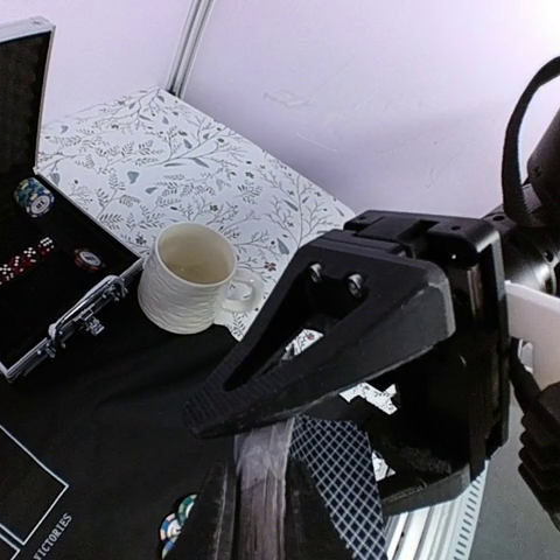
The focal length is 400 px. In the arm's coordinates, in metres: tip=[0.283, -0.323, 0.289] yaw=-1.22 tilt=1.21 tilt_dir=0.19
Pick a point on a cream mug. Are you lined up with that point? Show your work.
Cream mug: pixel (180, 256)
Going straight down, the gripper lands at: (137, 534)
Error right in the picture ≈ -0.003 m
Error up in the picture ≈ 0.282 m
Picture right, in the arm's axes = (cos(yaw), sin(yaw)) = (cos(-1.22), sin(-1.22)) = (0.344, -0.939)
Picture up, in the arm's axes = (-sin(yaw), cos(yaw)) = (0.939, 0.344)
Move = error right × picture right + error up × picture up = -0.003 × (0.344, -0.939) + 0.282 × (0.939, 0.344) = (0.264, 0.100) m
Target = tip + move = (0.283, -0.323) + (0.264, 0.100) = (0.547, -0.223) m
Distance to move = √(0.264² + 0.100²) = 0.282 m
Lined up (within 0.02 m)? 0.282 ≥ 0.02, so no
